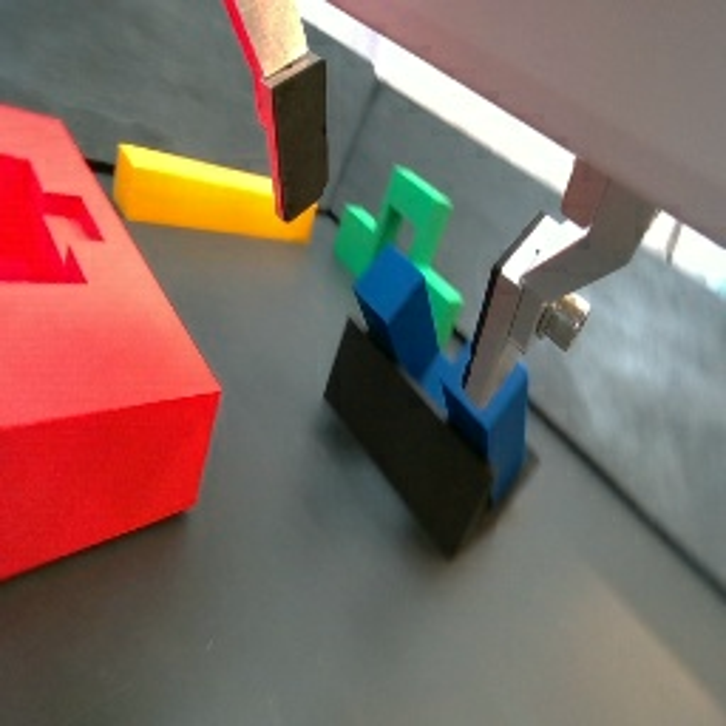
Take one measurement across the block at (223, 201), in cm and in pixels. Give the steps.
True size ≈ 20.0 cm
Edges: (113, 179), (314, 219)
Size in pixels = √((314 - 113)² + (219 - 179)²) = 205 px
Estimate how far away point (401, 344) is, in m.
0.26
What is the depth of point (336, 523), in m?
0.23
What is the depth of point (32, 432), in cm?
13.1
